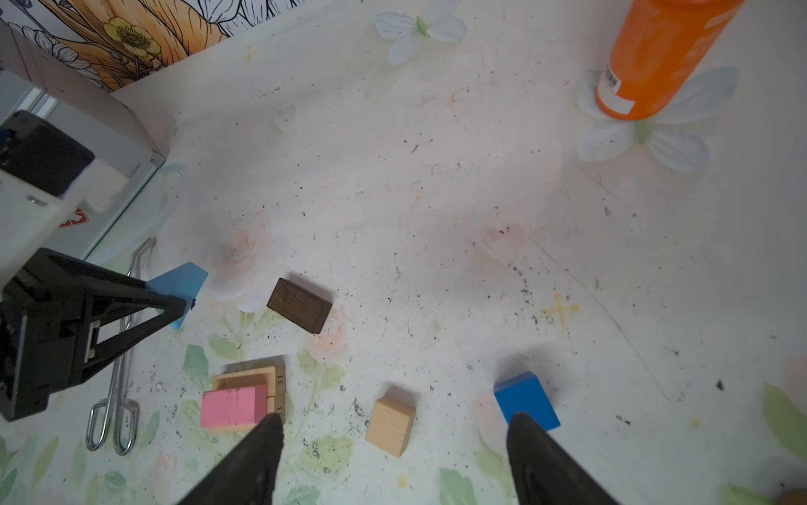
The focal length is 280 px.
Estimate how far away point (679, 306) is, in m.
0.19
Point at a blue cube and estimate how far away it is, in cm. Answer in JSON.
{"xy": [519, 393], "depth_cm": 18.4}
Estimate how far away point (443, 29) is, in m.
0.31
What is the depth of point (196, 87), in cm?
42.3
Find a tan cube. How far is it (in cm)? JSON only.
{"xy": [393, 416], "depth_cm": 21.5}
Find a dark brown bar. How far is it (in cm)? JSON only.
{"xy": [292, 300], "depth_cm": 27.0}
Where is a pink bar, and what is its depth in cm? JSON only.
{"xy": [231, 407], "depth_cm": 24.8}
